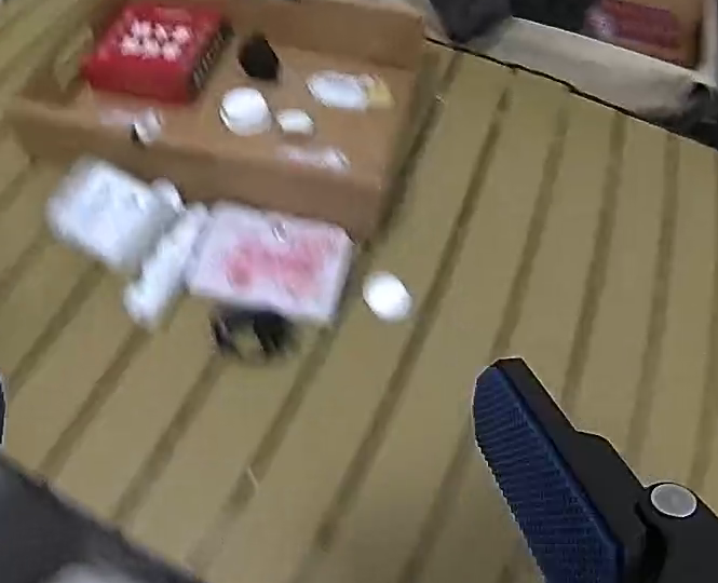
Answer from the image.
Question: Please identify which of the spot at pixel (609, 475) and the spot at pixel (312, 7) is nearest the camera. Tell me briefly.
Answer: Going with the spot at pixel (609, 475).

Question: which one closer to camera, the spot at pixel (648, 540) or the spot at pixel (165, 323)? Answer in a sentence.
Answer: The spot at pixel (648, 540) is closer to the camera.

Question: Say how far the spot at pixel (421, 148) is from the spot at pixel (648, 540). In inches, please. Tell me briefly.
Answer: About 20.0 inches.

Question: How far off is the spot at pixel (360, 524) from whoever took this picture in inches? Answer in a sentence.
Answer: I'd estimate 15.8 inches.

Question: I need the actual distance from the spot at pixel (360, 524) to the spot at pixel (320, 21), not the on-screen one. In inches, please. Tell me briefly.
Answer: Straight line: 17.1 inches.

